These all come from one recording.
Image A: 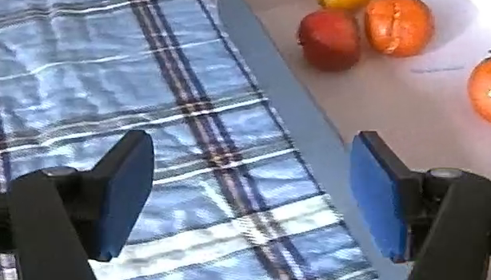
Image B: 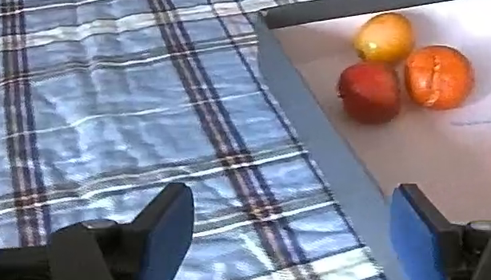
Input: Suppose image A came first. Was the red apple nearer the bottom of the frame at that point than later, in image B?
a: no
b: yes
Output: a
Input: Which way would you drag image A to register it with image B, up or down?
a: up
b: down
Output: b
